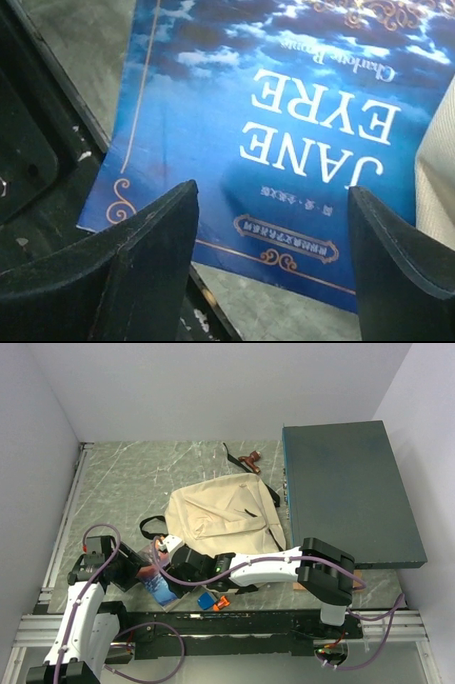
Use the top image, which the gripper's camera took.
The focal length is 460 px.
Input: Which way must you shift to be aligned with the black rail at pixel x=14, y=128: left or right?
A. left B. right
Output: A
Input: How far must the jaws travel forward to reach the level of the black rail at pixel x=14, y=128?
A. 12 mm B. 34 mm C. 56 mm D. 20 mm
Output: C
